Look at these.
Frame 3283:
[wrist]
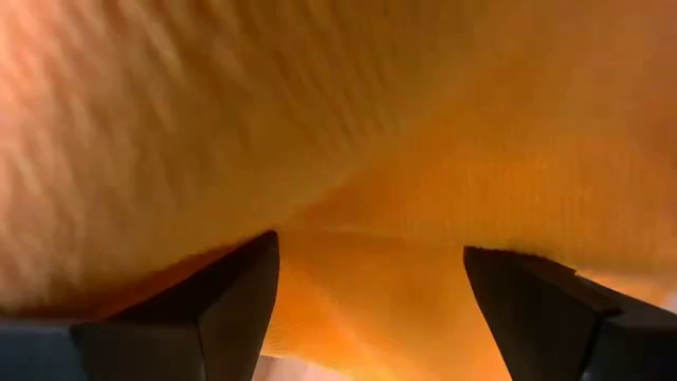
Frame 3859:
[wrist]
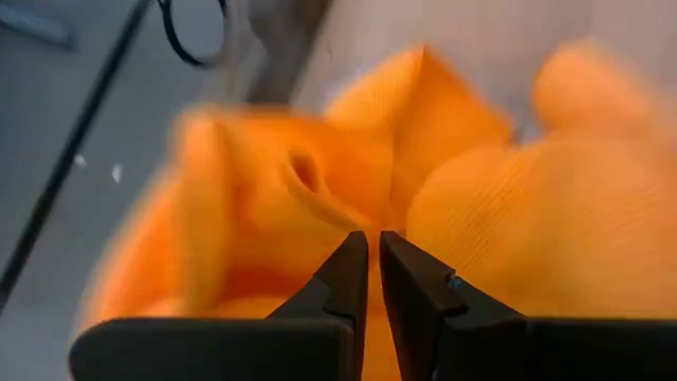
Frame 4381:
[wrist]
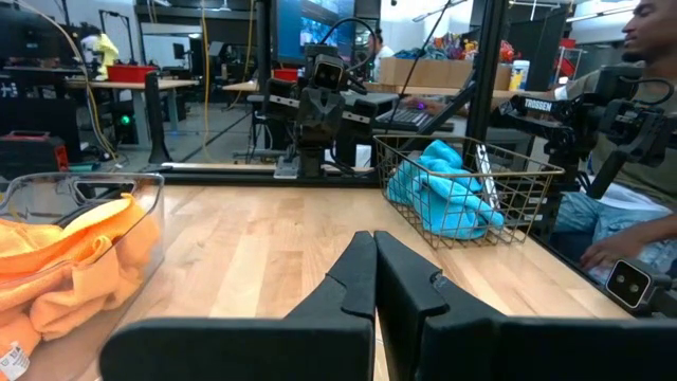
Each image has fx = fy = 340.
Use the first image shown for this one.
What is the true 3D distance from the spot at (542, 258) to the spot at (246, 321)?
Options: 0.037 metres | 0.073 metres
0.073 metres
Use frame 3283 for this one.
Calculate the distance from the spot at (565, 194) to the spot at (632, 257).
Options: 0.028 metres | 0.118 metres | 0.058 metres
0.028 metres
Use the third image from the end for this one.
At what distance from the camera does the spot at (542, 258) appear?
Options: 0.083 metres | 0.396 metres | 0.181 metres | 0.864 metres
0.083 metres
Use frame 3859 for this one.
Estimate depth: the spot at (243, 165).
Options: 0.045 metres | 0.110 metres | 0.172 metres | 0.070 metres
0.110 metres
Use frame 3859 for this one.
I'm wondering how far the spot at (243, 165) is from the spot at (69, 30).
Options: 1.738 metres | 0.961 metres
1.738 metres
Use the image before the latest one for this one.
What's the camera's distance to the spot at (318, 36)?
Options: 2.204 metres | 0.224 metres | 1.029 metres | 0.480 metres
0.224 metres
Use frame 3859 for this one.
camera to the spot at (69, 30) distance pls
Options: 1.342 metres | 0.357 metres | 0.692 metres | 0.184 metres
1.342 metres
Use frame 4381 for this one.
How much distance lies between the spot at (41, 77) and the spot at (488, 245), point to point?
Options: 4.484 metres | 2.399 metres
4.484 metres
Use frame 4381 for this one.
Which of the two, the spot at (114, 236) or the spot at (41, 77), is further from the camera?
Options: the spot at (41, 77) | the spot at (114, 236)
the spot at (41, 77)
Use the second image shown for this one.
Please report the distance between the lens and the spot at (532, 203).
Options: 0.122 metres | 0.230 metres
0.122 metres
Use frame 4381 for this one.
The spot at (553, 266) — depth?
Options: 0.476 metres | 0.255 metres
0.476 metres
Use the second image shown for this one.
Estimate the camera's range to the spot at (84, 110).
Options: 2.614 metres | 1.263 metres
1.263 metres
